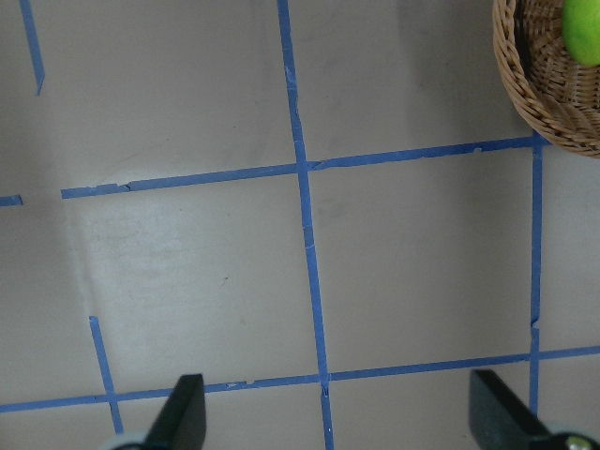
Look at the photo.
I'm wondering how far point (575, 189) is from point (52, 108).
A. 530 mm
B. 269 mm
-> A.
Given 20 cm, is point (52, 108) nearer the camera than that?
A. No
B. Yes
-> A.
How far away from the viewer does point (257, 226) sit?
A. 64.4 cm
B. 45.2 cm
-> B.
